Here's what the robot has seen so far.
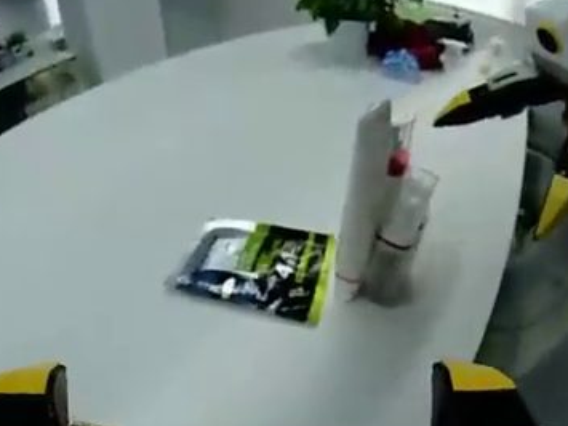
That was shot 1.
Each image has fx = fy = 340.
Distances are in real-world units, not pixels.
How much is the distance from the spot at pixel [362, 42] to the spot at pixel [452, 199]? ~76.5 cm
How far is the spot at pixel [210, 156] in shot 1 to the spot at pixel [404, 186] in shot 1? ~35.4 cm
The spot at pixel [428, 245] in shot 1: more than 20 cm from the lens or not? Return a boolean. true
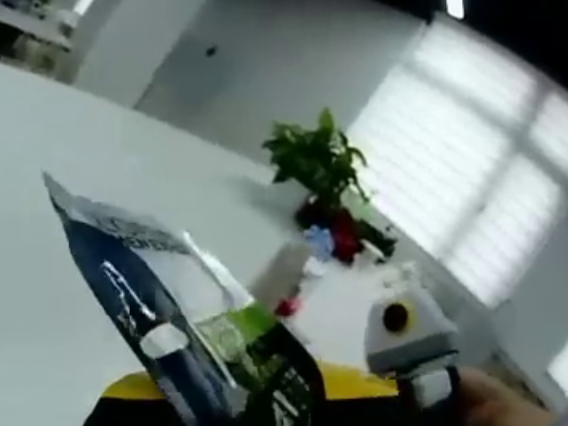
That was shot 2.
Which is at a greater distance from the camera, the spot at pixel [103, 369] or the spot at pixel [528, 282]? the spot at pixel [528, 282]
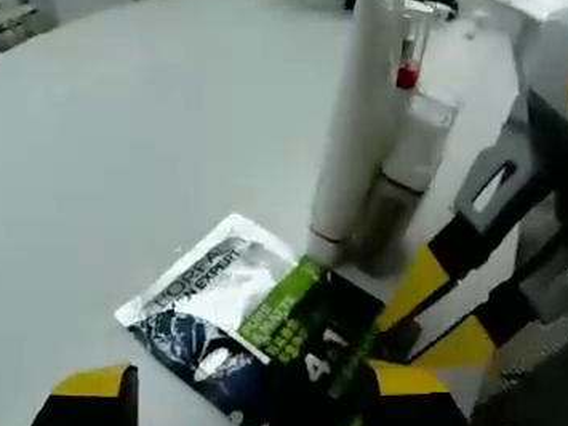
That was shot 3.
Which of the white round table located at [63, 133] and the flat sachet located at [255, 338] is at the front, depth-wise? the flat sachet
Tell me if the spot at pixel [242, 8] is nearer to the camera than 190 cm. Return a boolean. true
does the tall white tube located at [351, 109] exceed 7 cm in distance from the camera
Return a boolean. true
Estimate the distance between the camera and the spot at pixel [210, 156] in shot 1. ~53.2 cm
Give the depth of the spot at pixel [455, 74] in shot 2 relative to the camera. ~233.5 cm
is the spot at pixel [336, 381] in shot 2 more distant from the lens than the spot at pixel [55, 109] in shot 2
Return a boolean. false
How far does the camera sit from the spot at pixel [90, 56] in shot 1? ~215.4 cm
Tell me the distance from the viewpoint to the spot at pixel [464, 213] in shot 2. ~225.2 cm
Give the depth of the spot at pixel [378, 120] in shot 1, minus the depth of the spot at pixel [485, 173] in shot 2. -200.2 cm
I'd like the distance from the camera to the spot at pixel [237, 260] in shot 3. ~22.7 cm
